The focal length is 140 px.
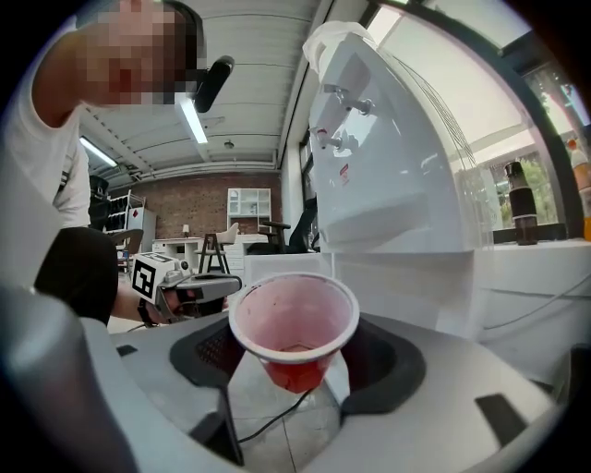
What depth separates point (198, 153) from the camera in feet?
8.943

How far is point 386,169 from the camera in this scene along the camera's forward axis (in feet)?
0.542

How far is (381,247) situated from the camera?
15.3 cm

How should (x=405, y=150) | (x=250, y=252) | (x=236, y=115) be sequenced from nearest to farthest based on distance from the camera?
1. (x=405, y=150)
2. (x=250, y=252)
3. (x=236, y=115)

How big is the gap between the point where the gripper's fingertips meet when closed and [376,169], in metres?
0.223

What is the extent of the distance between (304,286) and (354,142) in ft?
0.929

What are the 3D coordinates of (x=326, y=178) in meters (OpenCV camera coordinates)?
(0.078, -0.154, 0.335)

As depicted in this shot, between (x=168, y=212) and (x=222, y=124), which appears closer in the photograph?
(x=222, y=124)

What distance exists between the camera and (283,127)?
2.248 metres

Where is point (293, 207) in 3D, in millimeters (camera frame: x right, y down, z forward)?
(-47, -567, 2465)

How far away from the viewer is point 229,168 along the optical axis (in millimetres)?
3106

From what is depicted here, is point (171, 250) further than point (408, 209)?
Yes

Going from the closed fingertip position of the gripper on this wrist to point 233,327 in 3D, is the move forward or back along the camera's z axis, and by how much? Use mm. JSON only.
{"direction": "back", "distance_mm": 46}

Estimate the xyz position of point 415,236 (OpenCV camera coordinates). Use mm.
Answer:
(114, -2, 110)

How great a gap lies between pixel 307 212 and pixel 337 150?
131.3cm

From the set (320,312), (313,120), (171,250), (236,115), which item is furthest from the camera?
(171,250)

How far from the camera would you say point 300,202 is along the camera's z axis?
2.494m

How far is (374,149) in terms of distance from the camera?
0.598 ft

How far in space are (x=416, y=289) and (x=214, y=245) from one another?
1.668 m

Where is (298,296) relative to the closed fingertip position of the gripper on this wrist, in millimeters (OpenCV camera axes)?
(9, -13, -14)

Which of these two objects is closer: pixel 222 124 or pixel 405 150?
pixel 405 150

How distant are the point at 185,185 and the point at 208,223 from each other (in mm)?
1307

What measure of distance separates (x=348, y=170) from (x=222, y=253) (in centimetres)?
166.3

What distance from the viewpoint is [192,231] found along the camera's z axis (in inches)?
118.61

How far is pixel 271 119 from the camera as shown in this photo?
85.29 inches

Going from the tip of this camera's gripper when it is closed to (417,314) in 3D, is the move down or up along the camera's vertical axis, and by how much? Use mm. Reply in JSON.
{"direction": "down", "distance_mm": 47}

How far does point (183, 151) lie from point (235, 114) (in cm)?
175.6
